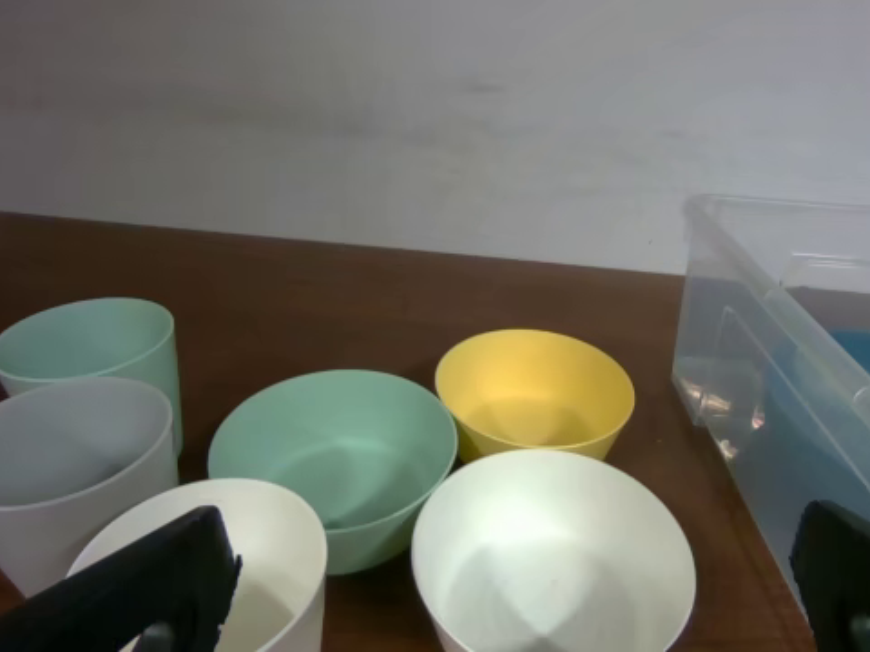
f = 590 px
Query: Quick one: in the image, is the white bowl @ <557, 567> right of the green cup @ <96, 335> or left of it?
Result: right
Query: Which direction, right or left, takes the gripper farther from the teal bowl @ <343, 435>?
Result: right
Query: Compared with the yellow bowl @ <537, 392>, which side is the teal bowl @ <343, 435> on in the image, left or right?
Result: left
Query: To land on the white bowl @ <557, 567>, should the teal bowl @ <343, 435> move up or down on screen?
Result: down
Query: Which way in the image, up or down, should the robot move the white bowl @ <557, 567> to put it at the green cup?
Result: up
